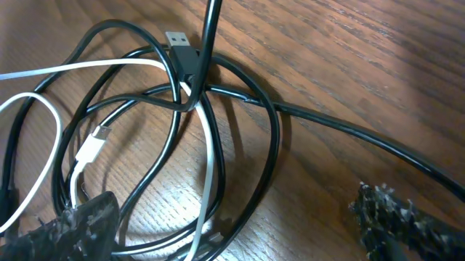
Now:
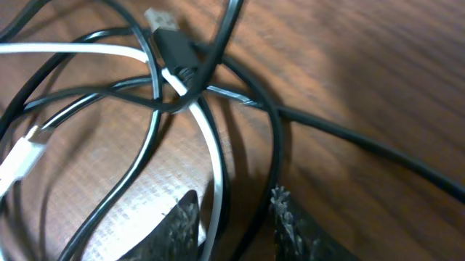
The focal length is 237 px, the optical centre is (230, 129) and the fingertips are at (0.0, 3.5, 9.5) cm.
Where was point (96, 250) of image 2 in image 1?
[138, 218]
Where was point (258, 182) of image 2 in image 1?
[257, 165]
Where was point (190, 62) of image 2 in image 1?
[194, 70]
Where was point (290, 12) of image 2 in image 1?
[283, 20]
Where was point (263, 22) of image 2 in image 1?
[261, 31]
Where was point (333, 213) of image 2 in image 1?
[321, 188]
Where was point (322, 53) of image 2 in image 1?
[311, 53]
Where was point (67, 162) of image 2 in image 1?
[118, 152]
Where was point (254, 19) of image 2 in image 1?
[254, 29]
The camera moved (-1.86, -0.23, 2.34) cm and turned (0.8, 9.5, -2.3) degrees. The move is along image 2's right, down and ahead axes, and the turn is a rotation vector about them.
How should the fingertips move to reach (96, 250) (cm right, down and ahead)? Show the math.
Same point in image 1: (138, 218)
Lens distortion: small
With the camera's turn undone = (138, 218) rotated by (-0.8, -9.5, 2.3) degrees = (84, 225)
Shift in y = 225 - 250 = -25 px
Pixels from centre = 225 - 129 = 96 px
Depth = (focal length * move down - pixels from centre * move ahead) / shift = (237 * (-0.23) - 96 * 2.34) / (-25) = (-54.51 - 224.64) / (-25) = -279.15 / (-25) = 11.2 cm
Right of the camera = (x - centre x) * depth / focal length = (96 - 230) * 11.2 / 237 = -6.3 cm
Down from the camera = (y - centre y) * depth / focal length = (250 - 129) * 11.2 / 237 = 5.7 cm
From the fingertips = (right, down, depth) - fingertips = (-6.3, 5.7, 11.2) - (0.0, 3.5, 9.5) = (-6.3, 2.2, 1.7) cm
Is that point where the fingertips would close? no
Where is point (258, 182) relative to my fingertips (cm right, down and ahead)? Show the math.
Same point in image 1: (257, 165)
Lens distortion: small
With the camera's turn undone = (257, 165) rotated by (-0.8, -9.5, 2.3) degrees = (216, 168)
Shift in x = 216 - 258 = -42 px
Pixels from centre = 216 - 230 = -14 px
Depth = (focal length * move right - pixels from centre * move ahead) / shift = (237 * (-1.86) - (-14) * 2.34) / (-42) = (-440.82 - (-32.76)) / (-42) = -408.06 / (-42) = 9.7 cm
Right of the camera = (x - centre x) * depth / focal length = (258 - 230) * 9.7 / 237 = 1.1 cm
Down from the camera = (y - centre y) * depth / focal length = (182 - 129) * 9.7 / 237 = 2.2 cm
From the fingertips = (right, down, depth) - fingertips = (1.1, 2.2, 9.7) - (0.0, 3.5, 9.5) = (1.1, -1.3, 0.2) cm
Is that point where the fingertips would close? maybe
